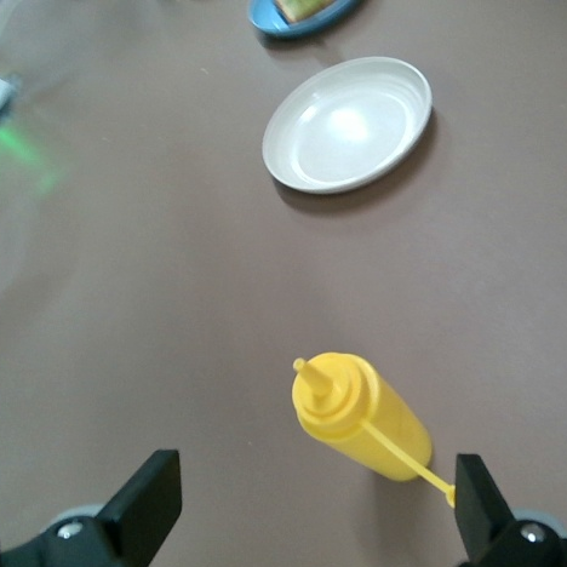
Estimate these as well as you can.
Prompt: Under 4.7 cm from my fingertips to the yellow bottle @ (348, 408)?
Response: no

